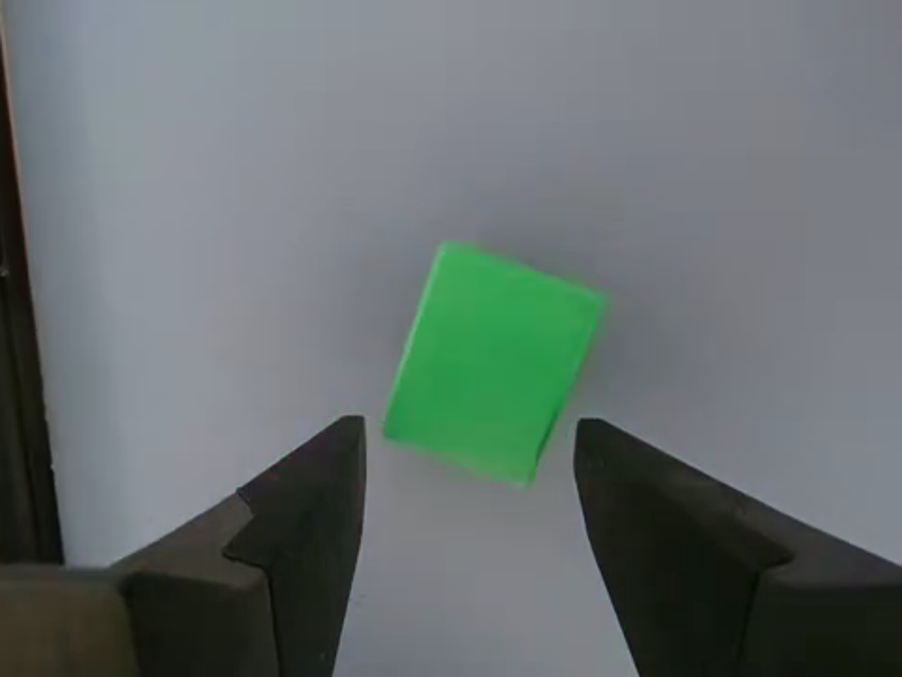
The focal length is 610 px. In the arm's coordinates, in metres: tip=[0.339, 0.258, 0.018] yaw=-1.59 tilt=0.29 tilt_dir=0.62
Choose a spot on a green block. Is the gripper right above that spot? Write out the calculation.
Green block: at (491, 363)
Going straight down, the gripper lands at: (476, 450)
Error right in the picture ~ 0.003 m
Error up in the picture ~ 0.017 m
Picture right, in the arm's axes = (cos(yaw), sin(yaw)) = (cos(-1.59), sin(-1.59)) = (-0.019, -1.000)
Picture up, in the arm's axes = (-sin(yaw), cos(yaw)) = (1.000, -0.019)
Move = error right * picture right + error up * picture up = 0.003 * (-0.019, -1.000) + 0.017 * (1.000, -0.019) = (0.017, -0.003) m
Target = tip + move = (0.339, 0.258) + (0.017, -0.003) = (0.356, 0.255) m
Length of the move = sqrt(0.017**2 + (-0.003)**2) = 0.017 m
Lined up (within 0.02 m)? 0.017 < 0.02, so yes
